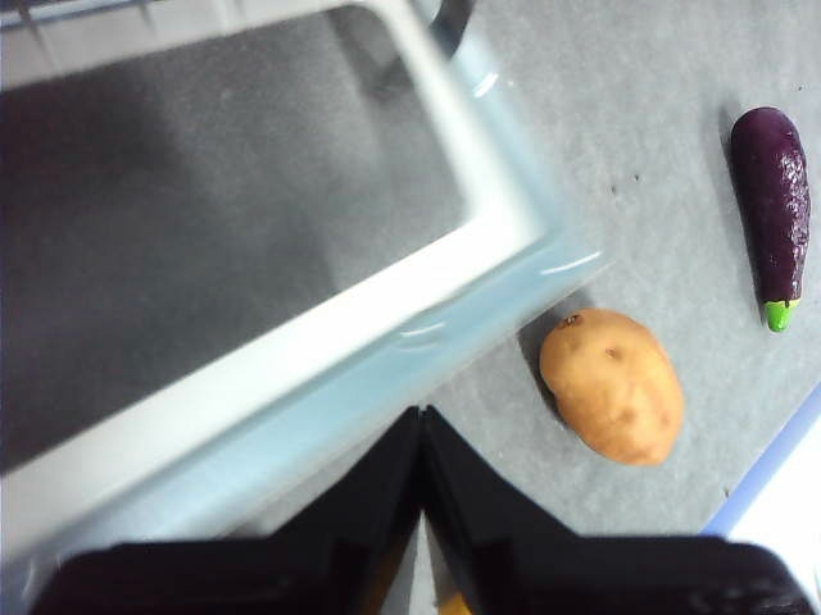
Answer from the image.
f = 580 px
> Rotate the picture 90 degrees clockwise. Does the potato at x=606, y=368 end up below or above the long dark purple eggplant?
above
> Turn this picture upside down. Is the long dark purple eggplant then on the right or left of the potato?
left
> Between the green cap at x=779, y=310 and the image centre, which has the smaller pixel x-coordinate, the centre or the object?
the centre
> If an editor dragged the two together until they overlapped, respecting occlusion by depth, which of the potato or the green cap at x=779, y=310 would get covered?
the green cap
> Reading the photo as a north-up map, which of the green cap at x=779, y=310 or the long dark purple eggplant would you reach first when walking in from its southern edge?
the green cap
